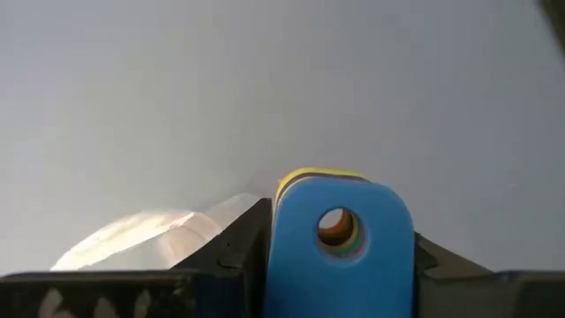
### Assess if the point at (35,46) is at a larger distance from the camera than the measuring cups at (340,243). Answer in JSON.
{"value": true}

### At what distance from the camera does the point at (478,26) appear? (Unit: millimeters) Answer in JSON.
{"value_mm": 199}

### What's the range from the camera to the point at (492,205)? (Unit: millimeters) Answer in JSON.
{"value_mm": 217}

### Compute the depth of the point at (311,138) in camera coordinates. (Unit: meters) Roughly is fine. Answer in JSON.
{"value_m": 0.24}

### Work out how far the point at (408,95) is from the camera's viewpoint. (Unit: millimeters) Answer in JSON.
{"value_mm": 217}

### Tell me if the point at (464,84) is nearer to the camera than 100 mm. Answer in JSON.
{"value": false}

